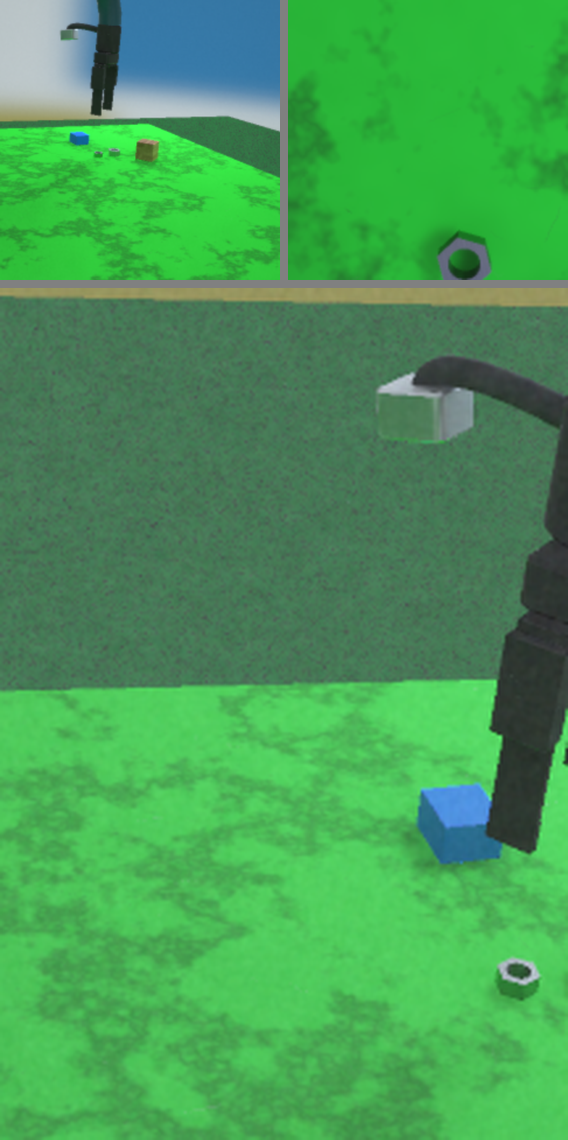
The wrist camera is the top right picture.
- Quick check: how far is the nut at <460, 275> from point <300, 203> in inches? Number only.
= 2.8
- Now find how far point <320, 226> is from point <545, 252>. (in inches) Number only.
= 3.6
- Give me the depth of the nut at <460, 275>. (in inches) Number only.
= 10.7
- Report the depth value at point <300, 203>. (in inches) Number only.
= 11.0
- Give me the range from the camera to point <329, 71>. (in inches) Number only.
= 10.6
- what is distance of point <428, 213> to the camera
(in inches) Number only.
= 10.8
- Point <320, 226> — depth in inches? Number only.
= 11.0
